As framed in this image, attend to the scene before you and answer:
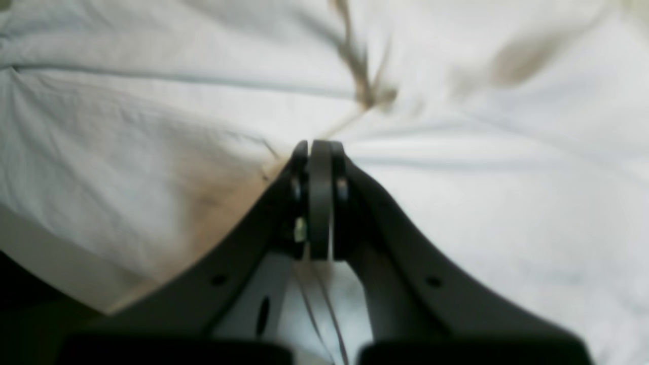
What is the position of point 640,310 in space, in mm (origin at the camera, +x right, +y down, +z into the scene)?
(166, 67, 142)

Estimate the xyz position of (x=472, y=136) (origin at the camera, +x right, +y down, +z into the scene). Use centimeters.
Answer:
(8.4, -2.7, 15.8)

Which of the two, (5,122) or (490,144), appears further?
(5,122)

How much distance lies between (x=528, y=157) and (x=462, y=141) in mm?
36

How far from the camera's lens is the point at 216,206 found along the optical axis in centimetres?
19.0

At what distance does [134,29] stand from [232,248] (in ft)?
0.710

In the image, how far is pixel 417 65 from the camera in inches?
6.37

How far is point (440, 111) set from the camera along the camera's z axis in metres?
0.159

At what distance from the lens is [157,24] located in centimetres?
19.6

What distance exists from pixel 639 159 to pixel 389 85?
0.448 ft

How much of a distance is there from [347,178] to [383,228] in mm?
27

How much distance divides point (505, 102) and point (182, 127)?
204 millimetres

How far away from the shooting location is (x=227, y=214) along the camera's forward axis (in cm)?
18.8

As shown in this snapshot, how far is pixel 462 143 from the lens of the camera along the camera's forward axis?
6.24 inches

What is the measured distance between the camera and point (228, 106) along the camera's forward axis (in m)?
0.188

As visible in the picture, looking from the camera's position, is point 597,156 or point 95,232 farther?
point 95,232

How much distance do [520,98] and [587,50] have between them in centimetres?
3.9

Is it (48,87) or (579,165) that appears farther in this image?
(48,87)

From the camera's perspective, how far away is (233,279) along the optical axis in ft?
0.194

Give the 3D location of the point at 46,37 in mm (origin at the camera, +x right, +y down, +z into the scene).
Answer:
(-217, -113, 212)

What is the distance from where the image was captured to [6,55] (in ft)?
0.708
